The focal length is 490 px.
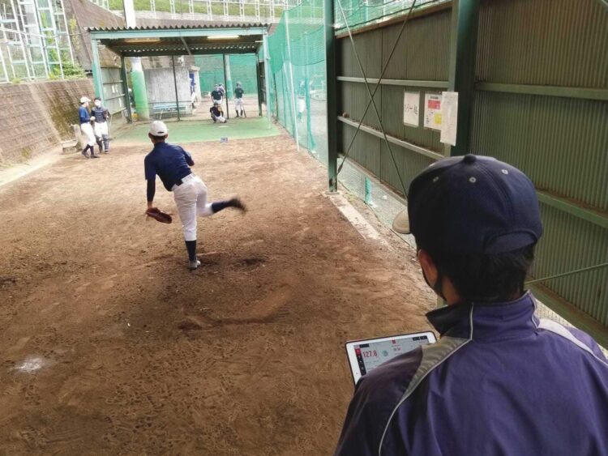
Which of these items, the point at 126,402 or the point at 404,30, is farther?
the point at 404,30

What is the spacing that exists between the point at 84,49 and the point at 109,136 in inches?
453

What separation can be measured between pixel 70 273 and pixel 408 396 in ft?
19.5

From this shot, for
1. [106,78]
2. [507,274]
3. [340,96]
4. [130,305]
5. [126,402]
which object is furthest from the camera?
[106,78]

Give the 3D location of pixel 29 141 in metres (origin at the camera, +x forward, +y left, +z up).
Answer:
(14.21, 8.01, 2.53)

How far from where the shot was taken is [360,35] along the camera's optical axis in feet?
22.9

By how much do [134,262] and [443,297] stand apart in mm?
5707

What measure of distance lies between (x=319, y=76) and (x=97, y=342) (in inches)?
286

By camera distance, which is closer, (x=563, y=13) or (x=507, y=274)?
(x=507, y=274)

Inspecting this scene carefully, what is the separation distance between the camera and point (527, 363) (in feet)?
3.39

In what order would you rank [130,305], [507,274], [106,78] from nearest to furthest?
[507,274], [130,305], [106,78]

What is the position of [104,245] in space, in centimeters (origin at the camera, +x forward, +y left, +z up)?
(701, 288, -25)

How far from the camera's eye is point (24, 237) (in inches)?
292

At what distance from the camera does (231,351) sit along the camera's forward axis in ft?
13.7

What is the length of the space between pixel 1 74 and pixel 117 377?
14.1 meters

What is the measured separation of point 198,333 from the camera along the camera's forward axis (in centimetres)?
451

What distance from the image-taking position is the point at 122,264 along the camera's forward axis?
627 centimetres

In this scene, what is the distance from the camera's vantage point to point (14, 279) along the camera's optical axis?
594cm

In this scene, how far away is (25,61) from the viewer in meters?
16.4

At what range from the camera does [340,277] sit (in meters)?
5.54

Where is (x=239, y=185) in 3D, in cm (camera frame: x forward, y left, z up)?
(1009, 134, 89)

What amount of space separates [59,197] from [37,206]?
24.9 inches

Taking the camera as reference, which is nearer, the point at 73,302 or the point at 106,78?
the point at 73,302
